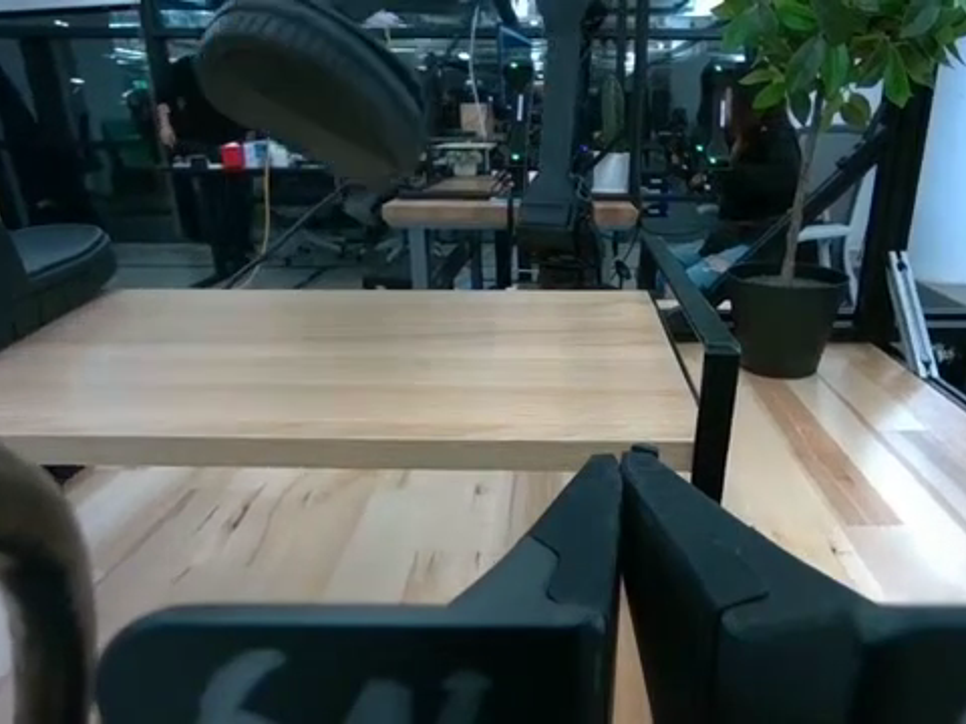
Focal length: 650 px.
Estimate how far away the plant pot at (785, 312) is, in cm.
61.7
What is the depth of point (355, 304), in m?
0.349
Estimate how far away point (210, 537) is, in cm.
39.2
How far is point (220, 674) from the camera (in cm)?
3.5
